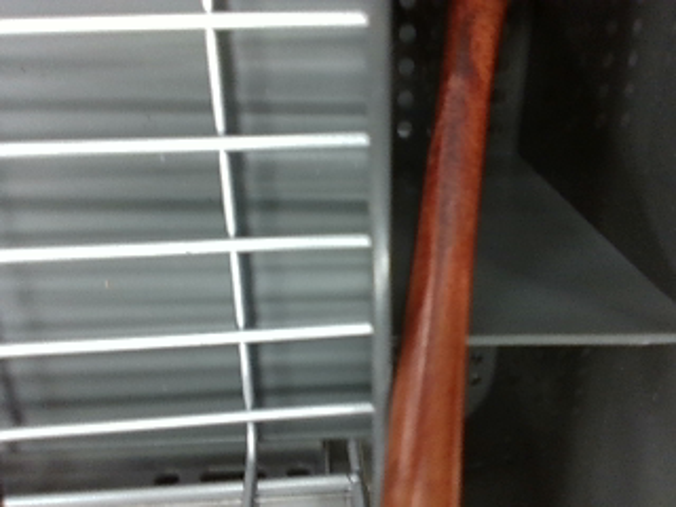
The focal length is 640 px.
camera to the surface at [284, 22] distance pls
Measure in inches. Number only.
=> 6.4
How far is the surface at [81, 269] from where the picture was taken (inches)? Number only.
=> 8.1
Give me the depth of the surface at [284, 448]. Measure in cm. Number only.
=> 23.4
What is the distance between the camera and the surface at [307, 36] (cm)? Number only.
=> 17.6
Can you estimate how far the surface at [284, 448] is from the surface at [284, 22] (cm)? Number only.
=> 14.8
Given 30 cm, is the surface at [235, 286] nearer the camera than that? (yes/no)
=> Yes
